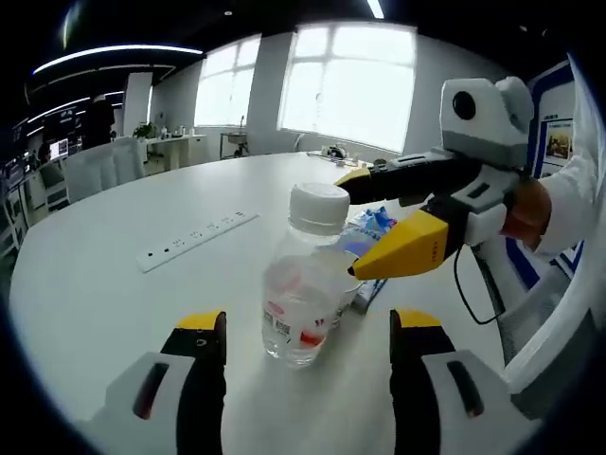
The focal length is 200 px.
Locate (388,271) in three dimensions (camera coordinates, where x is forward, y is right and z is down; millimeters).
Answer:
(92, 40, 23)

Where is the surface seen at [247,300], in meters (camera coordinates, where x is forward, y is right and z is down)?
(0.239, -0.079, 0.099)

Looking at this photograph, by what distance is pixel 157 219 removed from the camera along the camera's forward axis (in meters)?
0.367

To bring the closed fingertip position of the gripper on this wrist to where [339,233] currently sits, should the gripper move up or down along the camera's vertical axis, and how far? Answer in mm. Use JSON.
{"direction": "up", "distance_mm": 46}

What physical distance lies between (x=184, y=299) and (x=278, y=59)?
10.710 feet

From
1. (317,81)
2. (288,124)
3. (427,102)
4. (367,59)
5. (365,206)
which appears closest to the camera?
(365,206)

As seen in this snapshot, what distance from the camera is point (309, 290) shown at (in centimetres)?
10.9

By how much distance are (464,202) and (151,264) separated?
1.262 ft

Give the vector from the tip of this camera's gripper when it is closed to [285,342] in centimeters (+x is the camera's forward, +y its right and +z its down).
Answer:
(0.6, -1.5, 3.7)

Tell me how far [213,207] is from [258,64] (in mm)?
3207

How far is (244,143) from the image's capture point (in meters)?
2.713

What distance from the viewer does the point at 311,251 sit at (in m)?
0.106

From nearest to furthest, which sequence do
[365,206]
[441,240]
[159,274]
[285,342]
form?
[441,240], [285,342], [159,274], [365,206]

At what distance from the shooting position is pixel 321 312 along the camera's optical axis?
0.113 metres

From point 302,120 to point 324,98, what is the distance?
1.471 feet

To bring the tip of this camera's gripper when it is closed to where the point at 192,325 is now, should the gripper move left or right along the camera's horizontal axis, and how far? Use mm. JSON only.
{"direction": "left", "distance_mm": 58}

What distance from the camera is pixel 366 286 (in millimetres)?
280

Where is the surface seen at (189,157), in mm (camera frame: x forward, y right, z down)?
(2710, -1937, -1093)

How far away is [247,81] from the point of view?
8.640 feet

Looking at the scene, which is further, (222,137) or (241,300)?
(222,137)

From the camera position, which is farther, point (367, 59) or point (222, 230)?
point (367, 59)

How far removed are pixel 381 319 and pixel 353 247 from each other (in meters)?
0.159

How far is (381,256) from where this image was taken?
90mm

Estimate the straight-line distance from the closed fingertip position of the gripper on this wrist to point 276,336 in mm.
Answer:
40

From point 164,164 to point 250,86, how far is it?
7.794 feet

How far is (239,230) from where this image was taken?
38.6 cm

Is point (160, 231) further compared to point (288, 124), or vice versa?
point (288, 124)
